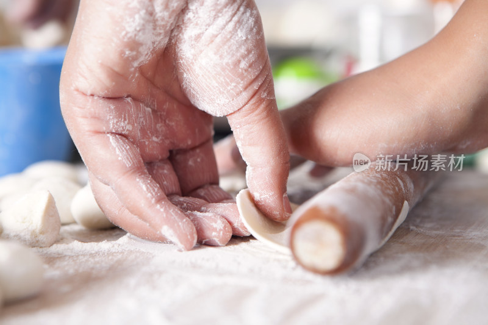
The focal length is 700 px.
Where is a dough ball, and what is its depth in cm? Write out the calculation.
Pixel: (52, 170)
Endpoints: (24, 169), (78, 171)
Apparent size = √((78 − 24)² + (171 − 169)²) = 54 px
True size ≈ 3.6 cm
Distance from the camera = focal length × true size / apparent size = 700 × 3.6 / 54 = 46.7 cm
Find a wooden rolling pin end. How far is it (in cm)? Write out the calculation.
Pixel: (326, 241)
Endpoints: (291, 230), (362, 252)
Apparent size = √((362 − 291)² + (252 − 230)²) = 74 px
True size ≈ 2.8 cm
Distance from the camera = focal length × true size / apparent size = 700 × 2.8 / 74 = 26.5 cm
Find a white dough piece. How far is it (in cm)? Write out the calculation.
Pixel: (263, 224)
Endpoints: (236, 196), (291, 253)
Apparent size = √((291 − 236)² + (253 − 196)²) = 79 px
True size ≈ 3.6 cm
Distance from the camera = focal length × true size / apparent size = 700 × 3.6 / 79 = 31.9 cm
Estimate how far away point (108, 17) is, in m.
0.300
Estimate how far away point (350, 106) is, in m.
0.357
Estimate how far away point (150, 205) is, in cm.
30.8
